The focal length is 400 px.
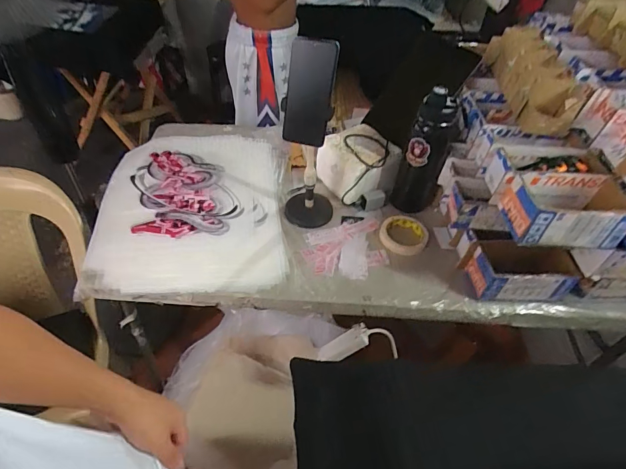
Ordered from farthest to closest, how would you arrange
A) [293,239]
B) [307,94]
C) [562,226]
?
[293,239]
[307,94]
[562,226]

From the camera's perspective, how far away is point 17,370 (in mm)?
375

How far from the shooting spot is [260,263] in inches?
31.44

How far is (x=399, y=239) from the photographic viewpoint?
34.22 inches

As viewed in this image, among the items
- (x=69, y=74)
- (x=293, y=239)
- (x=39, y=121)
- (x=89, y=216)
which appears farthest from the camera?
(x=69, y=74)

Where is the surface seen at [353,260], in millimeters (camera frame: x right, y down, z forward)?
(82, 53, 828)

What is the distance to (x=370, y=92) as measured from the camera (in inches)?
53.49

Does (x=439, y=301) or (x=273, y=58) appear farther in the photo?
(x=273, y=58)

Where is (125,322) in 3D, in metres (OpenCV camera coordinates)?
(-0.448, 0.211, 0.922)

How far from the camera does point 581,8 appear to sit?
2.743 ft

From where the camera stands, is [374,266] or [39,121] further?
[39,121]

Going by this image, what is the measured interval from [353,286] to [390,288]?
0.232ft

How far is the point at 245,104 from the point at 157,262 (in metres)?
0.769

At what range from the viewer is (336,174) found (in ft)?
3.107

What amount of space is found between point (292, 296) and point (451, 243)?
359mm

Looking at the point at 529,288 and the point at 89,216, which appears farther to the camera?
the point at 89,216

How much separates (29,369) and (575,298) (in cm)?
88.1

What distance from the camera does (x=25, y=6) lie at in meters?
1.555

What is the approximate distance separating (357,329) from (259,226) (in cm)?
30.2

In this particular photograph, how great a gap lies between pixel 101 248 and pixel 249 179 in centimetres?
39.2

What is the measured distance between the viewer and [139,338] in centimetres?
97.9

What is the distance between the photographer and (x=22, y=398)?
0.390m

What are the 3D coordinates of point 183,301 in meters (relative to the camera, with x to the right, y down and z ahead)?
(-0.249, 0.129, 0.752)
